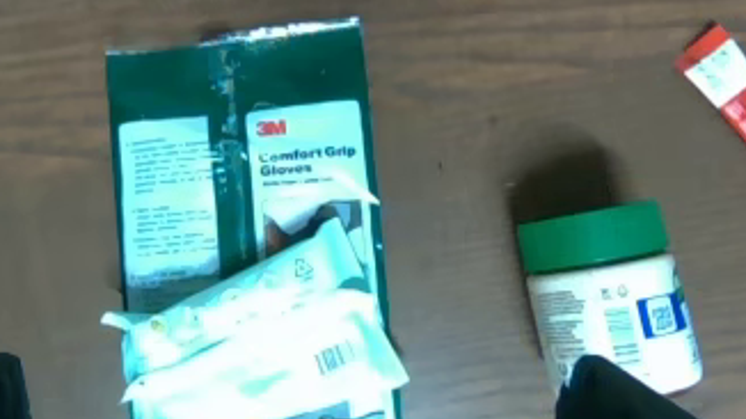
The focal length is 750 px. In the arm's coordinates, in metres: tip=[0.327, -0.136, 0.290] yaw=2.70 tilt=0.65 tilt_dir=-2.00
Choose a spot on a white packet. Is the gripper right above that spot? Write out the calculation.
White packet: pixel (262, 337)
Going straight down, the gripper lands at: (289, 312)
Error right in the image: about -0.012 m
Error up in the image: about -0.011 m
Image right, in the arm's axes = (cos(yaw), sin(yaw)) = (cos(2.70), sin(2.70)) = (-0.904, 0.427)
Image up, in the arm's axes = (-sin(yaw), cos(yaw)) = (-0.427, -0.904)
Move = error right * image right + error up * image up = -0.012 * (-0.904, 0.427) + (-0.011) * (-0.427, -0.904) = (0.016, 0.005) m
Target = tip + move = (0.327, -0.136) + (0.016, 0.005) = (0.343, -0.131) m
Length of the move = sqrt(0.016^2 + 0.005^2) = 0.017 m
Lined up (within 0.02 m)? 0.017 < 0.02, so yes
